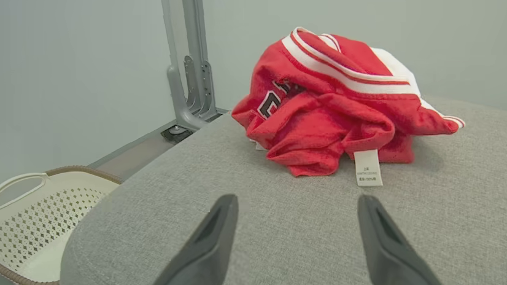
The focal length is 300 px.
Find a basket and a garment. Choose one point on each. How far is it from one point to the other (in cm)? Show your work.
Basket: pixel (39, 221), depth ≈ 57.5 cm
Garment: pixel (334, 105), depth ≈ 27.9 cm
Offset across the image ≈ 55.2 cm
Depth offset = 57.5 - 27.9 = 29.6 cm
Total distance = sqrt(offset across the image^2 + depth offset^2) = sqrt(55.2^2 + 29.6^2) = 62.6 cm
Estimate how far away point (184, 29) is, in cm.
84.7
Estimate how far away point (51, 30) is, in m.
0.582
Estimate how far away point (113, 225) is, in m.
0.243
